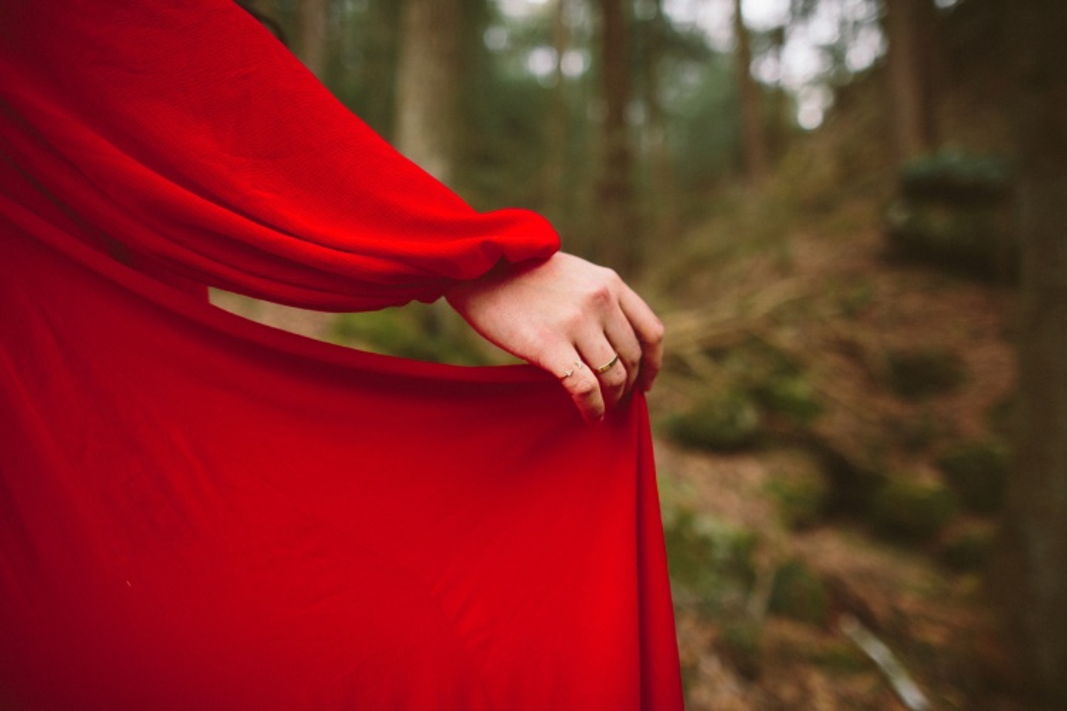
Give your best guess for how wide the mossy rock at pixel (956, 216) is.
around 0.75 m

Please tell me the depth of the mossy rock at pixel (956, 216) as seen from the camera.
around 3.61 m

